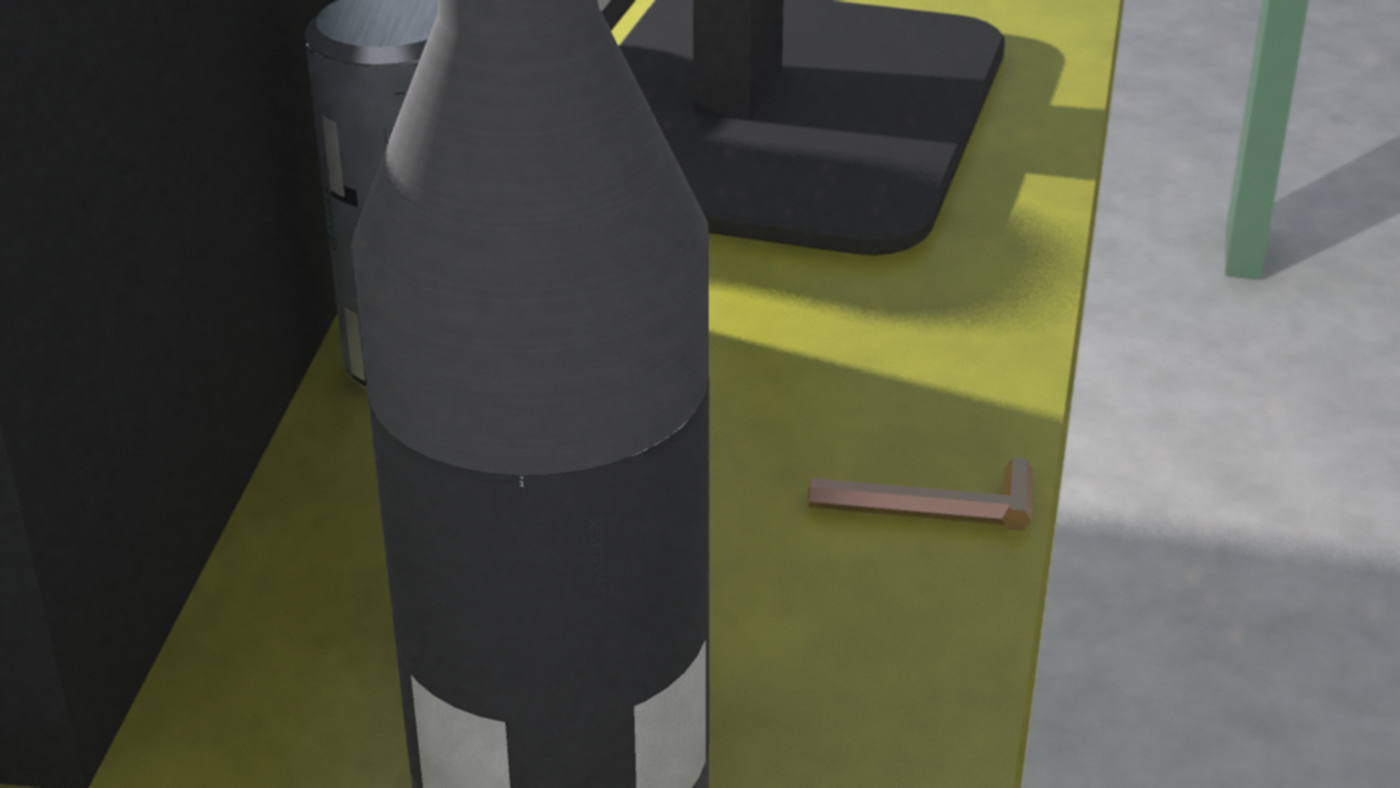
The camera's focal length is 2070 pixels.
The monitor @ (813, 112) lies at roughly 88.5 cm from the camera.
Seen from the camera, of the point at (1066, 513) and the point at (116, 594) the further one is the point at (1066, 513).
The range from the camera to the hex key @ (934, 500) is 65.9 cm.
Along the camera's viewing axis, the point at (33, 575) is 52.1 cm out.
